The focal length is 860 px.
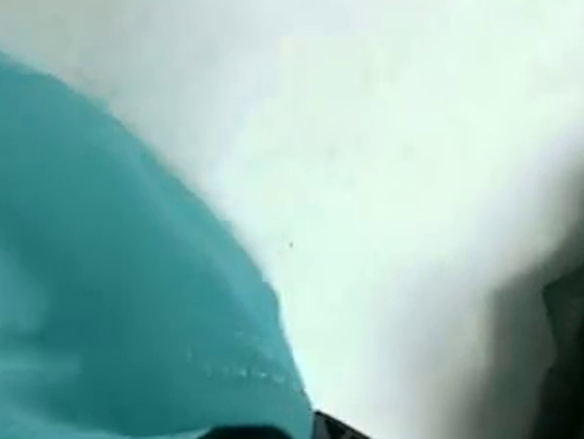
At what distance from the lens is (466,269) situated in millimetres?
189

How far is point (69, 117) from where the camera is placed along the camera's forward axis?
0.576ft

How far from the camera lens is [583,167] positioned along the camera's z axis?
185mm

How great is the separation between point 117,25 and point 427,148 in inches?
2.67

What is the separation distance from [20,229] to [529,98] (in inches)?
4.23

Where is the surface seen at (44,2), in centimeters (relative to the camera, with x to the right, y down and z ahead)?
(-4.9, -4.2, 18.1)

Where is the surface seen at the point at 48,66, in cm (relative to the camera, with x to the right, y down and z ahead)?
(-4.9, -3.0, 18.3)

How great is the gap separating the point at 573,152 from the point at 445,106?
3.0cm

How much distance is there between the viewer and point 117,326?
0.18 m

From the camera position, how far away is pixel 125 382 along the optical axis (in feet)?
0.59

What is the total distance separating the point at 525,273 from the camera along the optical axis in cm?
18.9

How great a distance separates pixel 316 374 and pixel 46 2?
0.312 ft

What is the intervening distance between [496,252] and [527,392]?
0.03m

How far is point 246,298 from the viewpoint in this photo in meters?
0.18

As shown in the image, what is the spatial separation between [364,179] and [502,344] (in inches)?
1.93

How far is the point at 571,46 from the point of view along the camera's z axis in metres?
0.18

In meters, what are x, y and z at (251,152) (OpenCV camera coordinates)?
(-0.008, -0.014, 0.185)

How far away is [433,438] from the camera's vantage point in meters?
0.20
